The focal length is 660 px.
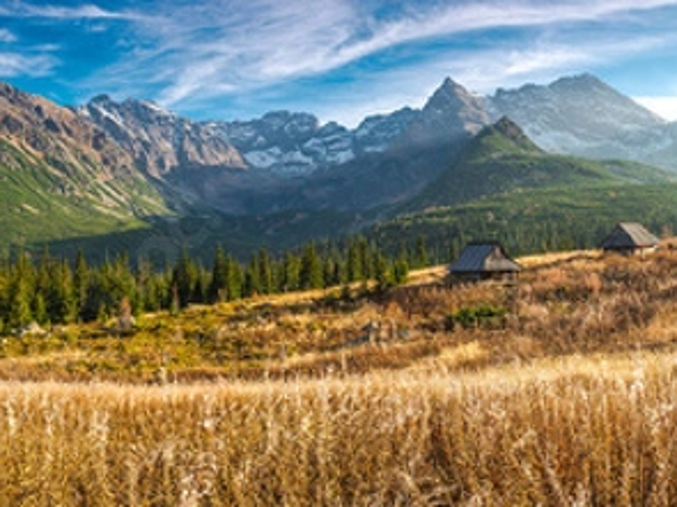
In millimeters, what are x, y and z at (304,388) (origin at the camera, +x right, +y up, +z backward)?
(-374, -1622, -8074)

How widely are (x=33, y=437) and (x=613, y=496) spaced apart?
451 centimetres

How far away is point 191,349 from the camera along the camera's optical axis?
4895 centimetres

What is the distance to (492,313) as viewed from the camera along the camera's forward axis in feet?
124

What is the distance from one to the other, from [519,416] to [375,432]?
4.30 feet

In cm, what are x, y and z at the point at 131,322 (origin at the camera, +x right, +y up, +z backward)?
(-1799, -621, -6363)

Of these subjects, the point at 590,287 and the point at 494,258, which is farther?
the point at 494,258

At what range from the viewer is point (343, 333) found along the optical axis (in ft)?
146

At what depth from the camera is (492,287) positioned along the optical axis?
50.8 m

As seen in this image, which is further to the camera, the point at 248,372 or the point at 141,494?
the point at 248,372

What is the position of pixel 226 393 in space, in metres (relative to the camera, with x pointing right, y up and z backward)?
(-1.23, -1.60, -7.86)

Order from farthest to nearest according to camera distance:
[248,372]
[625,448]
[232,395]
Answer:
[248,372] > [232,395] > [625,448]

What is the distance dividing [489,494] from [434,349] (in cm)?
2345

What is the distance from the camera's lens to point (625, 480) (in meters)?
4.27

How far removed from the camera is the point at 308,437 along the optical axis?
5.23 meters

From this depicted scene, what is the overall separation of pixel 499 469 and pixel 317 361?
26.3 m

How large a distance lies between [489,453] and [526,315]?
30824 millimetres

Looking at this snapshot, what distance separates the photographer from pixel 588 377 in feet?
26.7

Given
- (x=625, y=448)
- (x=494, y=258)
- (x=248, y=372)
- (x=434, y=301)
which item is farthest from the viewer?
(x=494, y=258)

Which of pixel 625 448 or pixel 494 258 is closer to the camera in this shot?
pixel 625 448

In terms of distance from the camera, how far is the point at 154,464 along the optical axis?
5.48 m

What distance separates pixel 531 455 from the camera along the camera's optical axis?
4.70m

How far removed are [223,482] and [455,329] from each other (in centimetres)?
2992
